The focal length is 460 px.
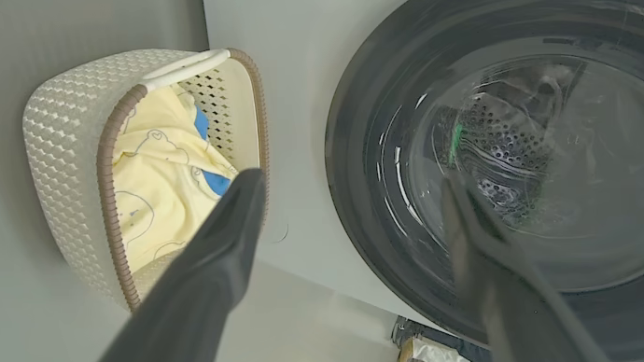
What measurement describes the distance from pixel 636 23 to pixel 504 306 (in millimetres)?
391

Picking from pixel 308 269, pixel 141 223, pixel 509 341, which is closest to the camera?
pixel 509 341

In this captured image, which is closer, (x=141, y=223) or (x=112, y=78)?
(x=112, y=78)

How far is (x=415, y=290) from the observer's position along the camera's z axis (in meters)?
0.588

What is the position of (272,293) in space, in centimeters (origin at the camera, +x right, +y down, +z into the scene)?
(-10.8, 24.1, 105.8)

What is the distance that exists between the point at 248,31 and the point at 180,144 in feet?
0.505

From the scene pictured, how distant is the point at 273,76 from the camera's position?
1.805 ft

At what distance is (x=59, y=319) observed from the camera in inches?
20.86

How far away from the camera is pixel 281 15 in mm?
498

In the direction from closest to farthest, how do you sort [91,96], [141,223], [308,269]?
[91,96]
[141,223]
[308,269]

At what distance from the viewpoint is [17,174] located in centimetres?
43.0

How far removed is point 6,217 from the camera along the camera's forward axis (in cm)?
43.7

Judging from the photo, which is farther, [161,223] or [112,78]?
[161,223]

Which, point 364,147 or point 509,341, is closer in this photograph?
point 509,341

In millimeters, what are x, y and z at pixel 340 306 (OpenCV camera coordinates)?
(63, 422, 1644)

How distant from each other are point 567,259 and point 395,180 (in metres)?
0.223

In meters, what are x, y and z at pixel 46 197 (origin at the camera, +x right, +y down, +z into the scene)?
(-0.232, 0.013, 0.405)

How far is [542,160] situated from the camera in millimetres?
508

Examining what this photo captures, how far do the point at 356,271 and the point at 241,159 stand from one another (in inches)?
9.42

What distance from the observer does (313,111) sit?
0.552 meters

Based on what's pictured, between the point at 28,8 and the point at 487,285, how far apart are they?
17.47 inches

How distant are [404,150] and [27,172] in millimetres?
374

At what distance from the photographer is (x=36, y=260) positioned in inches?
18.92
